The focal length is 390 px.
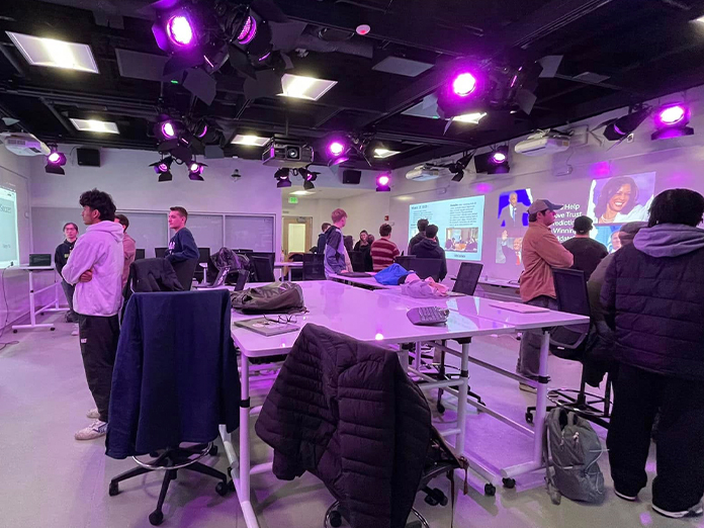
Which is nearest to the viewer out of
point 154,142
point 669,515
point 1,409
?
point 669,515

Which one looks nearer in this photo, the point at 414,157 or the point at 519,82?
the point at 519,82

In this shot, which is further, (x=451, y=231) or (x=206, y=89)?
(x=451, y=231)

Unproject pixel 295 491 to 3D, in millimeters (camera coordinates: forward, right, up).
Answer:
(2145, -308, -1243)

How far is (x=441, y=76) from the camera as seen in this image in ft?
12.6

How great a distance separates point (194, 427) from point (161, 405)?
0.61ft

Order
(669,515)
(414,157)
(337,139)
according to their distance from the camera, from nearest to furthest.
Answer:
(669,515)
(337,139)
(414,157)

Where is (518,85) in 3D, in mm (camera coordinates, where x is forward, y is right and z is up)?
(3314, 1396, 1499)

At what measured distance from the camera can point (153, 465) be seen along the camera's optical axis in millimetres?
2031

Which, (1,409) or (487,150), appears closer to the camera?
(1,409)

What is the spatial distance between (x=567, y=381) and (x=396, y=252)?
281 cm

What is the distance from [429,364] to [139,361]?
108 inches

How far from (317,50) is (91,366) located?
2.91 meters

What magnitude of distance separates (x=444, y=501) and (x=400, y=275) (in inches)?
72.6

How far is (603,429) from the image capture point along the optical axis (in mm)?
2944

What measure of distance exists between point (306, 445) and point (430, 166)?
21.4 ft

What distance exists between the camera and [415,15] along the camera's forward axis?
3.02 m

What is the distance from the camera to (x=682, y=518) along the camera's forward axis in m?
2.02

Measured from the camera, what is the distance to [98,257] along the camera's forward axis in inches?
97.2

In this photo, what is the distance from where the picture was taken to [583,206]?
520 cm

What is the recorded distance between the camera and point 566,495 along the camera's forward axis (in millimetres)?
2159

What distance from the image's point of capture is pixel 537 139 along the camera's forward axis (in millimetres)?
5095

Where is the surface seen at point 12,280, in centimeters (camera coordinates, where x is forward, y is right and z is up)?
(563, -492, -24)
